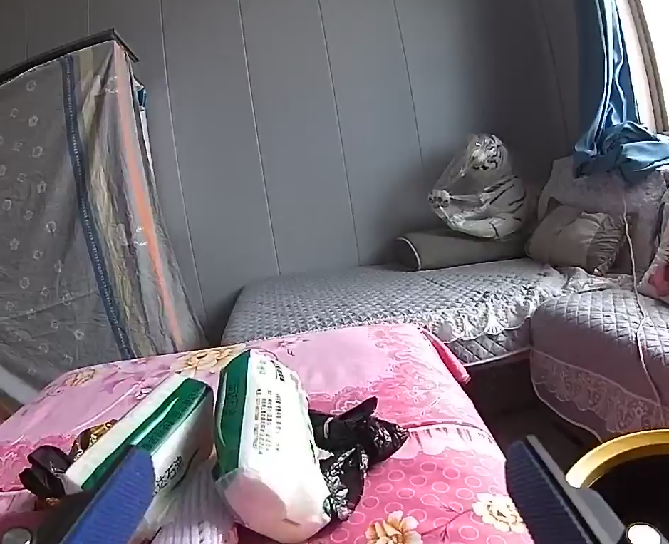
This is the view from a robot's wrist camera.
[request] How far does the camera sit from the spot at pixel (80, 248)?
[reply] Looks like 4.8 ft.
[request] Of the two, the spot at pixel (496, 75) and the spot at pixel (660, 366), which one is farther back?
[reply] The spot at pixel (496, 75) sits farther back.
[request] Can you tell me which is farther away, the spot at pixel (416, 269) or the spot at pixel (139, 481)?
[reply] I think the spot at pixel (416, 269).
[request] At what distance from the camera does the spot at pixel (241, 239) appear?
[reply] Its depth is about 6.9 ft.
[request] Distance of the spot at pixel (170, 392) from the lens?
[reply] The spot at pixel (170, 392) sits about 1.2 ft away.
